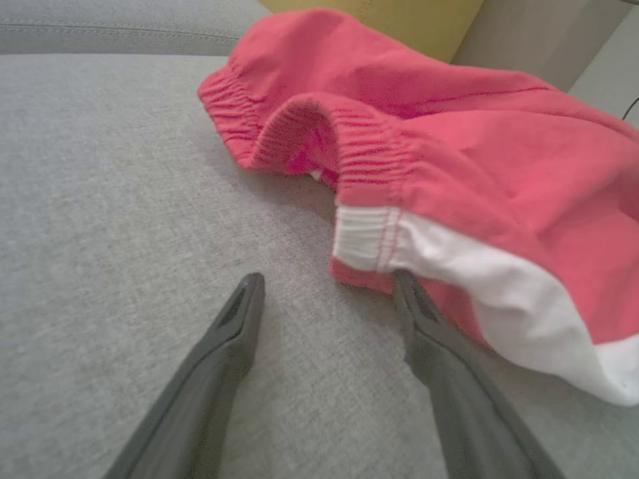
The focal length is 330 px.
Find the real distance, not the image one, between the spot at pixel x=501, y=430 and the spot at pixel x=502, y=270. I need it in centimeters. Approx. 4.5 centimeters.
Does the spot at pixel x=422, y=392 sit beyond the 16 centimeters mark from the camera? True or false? False.
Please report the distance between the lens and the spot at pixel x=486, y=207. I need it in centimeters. Approx. 9.3 centimeters.
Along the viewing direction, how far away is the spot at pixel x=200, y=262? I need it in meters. Approx. 0.111 meters.
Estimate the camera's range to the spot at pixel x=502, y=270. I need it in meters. Approx. 0.088 meters.
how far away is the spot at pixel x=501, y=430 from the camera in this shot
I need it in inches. Approx. 2.2 inches.
